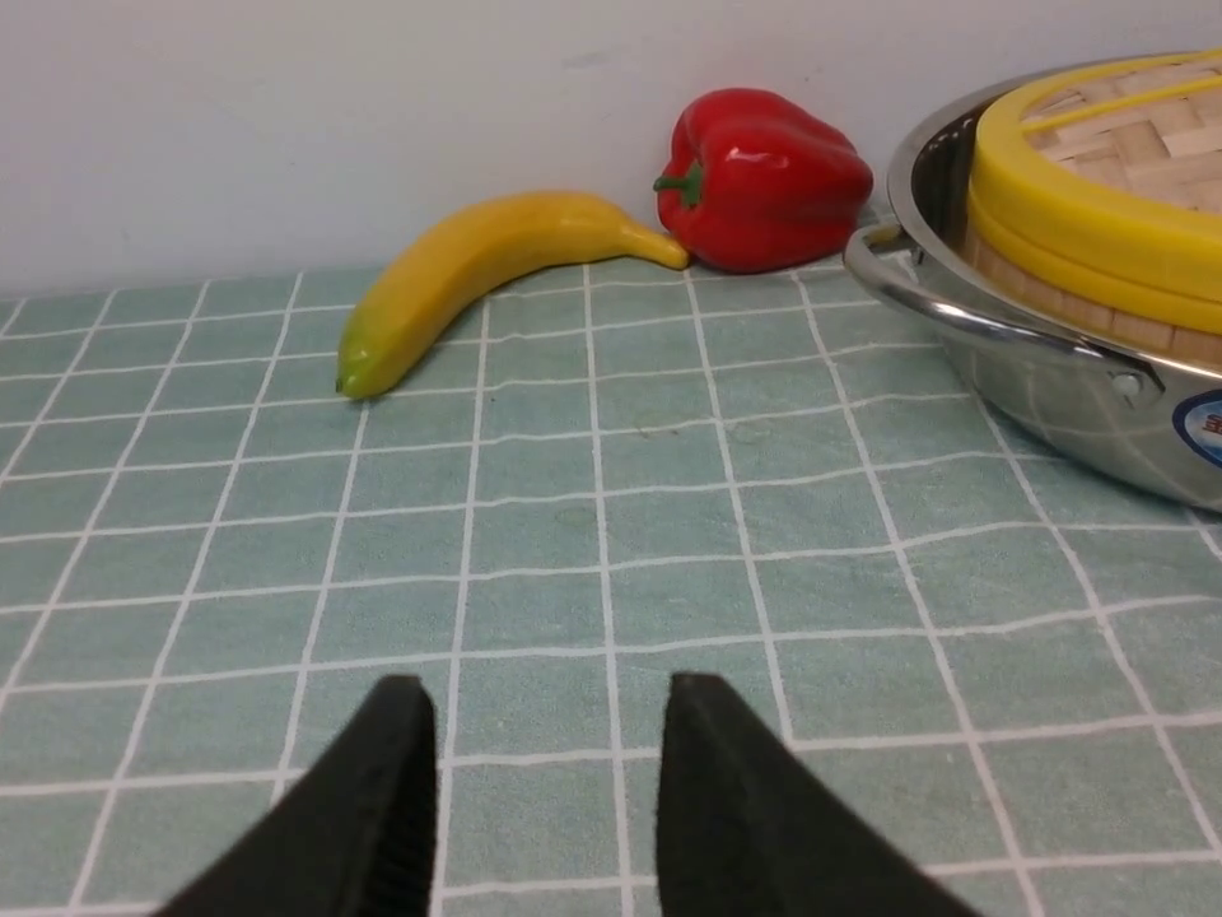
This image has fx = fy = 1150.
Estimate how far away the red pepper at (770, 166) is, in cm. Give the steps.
Real span ≈ 8.2 cm
Endpoints: (719, 269), (800, 107)
Span in pixels = √((800 − 719)² + (269 − 107)²) = 181 px
Distance from the camera = focal length × real span ÷ span in pixels = 1150 × 8.2 ÷ 181 = 52.1 cm
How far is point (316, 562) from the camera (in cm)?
40.4
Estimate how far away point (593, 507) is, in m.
0.413
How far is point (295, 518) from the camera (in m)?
0.426
